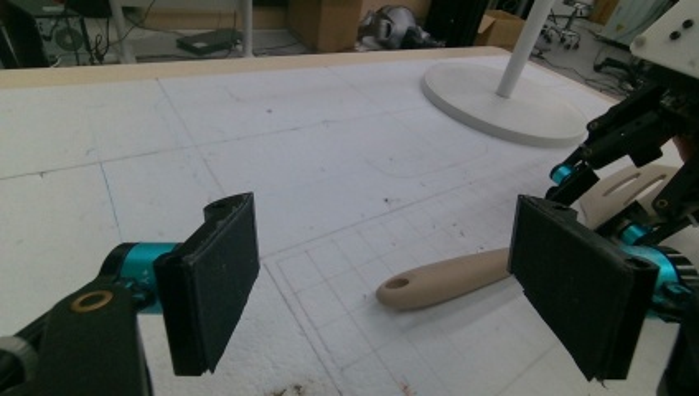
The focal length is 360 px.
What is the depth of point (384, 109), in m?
0.392
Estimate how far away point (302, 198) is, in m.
0.258
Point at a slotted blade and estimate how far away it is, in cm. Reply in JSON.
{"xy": [625, 185], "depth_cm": 27.1}
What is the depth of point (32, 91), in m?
0.308
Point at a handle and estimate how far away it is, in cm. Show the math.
Position in the image: (445, 278)
Endpoints: (439, 262), (450, 299)
Apparent span = √((450 − 439)² + (299 − 262)²) = 39 px
Actual span ≈ 2.1 cm
Distance = focal length × actual span ÷ apparent span = 360 × 2.1 ÷ 39 = 19.4 cm
